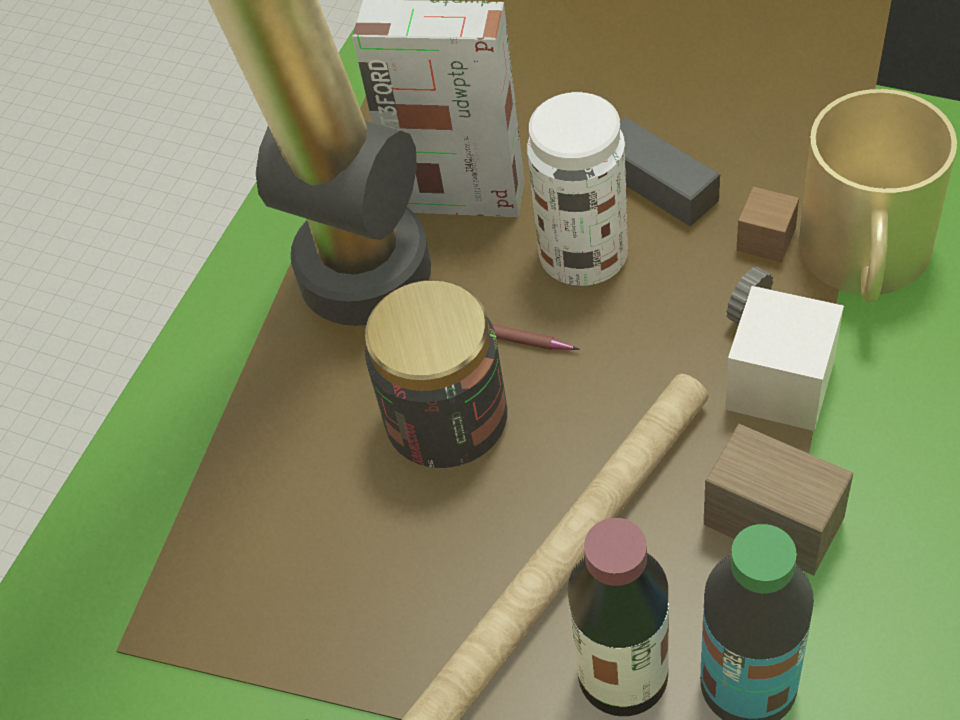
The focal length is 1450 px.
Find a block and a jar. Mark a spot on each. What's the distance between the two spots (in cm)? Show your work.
Block: pixel (777, 493), depth ≈ 81.3 cm
Jar: pixel (436, 373), depth ≈ 82.9 cm
Offset in the image plane ≈ 20.4 cm
Depth offset = 82.9 - 81.3 = 1.6 cm
Distance = √(offset in the image plane² + depth offset²) = √(20.4² + 1.6²) = 20.5 cm
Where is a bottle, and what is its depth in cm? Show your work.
Position in the image: (755, 627)
Edge pixels: (703, 620), (809, 625)
Span in pixels = √((809 - 703)² + (625 - 620)²) = 106 px
True span ≈ 5.1 cm
Distance from the camera = focal length · true span / span in pixels = 1450 · 5.1 / 106 = 69.8 cm
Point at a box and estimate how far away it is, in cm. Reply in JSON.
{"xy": [446, 99], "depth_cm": 93.8}
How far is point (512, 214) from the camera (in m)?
1.022
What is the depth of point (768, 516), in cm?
81.6
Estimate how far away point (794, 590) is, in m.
0.697
